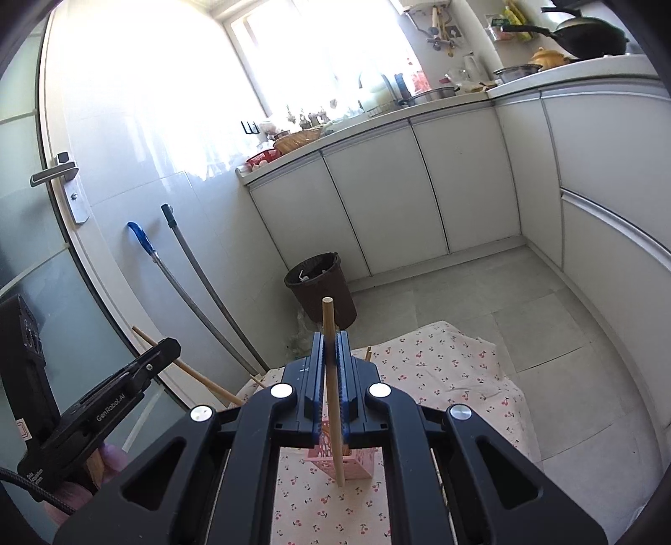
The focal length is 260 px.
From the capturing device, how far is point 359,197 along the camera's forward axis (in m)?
1.088

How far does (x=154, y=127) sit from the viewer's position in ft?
2.123

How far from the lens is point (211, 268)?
2.768ft

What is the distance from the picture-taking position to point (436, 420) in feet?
0.213

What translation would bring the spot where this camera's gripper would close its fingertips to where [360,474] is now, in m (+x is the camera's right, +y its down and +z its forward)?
(0.044, 0.266, 0.181)

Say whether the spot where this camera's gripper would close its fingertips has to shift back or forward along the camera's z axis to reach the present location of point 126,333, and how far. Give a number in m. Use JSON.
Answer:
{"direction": "forward", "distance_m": 0.262}

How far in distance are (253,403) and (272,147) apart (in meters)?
1.332

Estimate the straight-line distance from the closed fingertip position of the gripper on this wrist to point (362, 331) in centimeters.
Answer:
97.7

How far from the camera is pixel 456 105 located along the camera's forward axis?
0.786 meters

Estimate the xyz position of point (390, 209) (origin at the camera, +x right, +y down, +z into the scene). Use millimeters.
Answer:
(262, -295, 1088)

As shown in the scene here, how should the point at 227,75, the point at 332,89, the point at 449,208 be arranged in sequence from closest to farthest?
the point at 449,208 < the point at 227,75 < the point at 332,89

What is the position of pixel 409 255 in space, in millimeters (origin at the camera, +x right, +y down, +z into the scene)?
(370, -102, 1184)

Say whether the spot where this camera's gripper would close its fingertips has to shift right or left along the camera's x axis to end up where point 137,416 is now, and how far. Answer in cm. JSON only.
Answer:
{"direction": "left", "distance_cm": 39.5}

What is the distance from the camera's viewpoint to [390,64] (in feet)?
3.812

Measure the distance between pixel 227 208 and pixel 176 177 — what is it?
278 mm

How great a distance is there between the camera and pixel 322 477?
1.127 ft

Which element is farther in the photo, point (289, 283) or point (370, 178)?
point (289, 283)

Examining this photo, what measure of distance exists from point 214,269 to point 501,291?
1.111 m

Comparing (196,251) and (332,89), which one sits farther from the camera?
(332,89)

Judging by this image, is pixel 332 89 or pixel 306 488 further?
pixel 332 89

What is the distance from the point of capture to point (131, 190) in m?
0.556

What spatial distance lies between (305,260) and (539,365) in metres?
1.113

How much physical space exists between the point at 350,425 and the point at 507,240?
4.321ft

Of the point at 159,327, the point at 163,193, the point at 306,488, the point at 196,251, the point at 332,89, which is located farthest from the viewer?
the point at 332,89

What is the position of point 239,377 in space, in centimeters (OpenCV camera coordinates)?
(-31.7, 35.0, 81.5)

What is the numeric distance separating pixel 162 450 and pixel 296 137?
126.9 centimetres

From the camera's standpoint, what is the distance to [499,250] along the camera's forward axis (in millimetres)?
1079
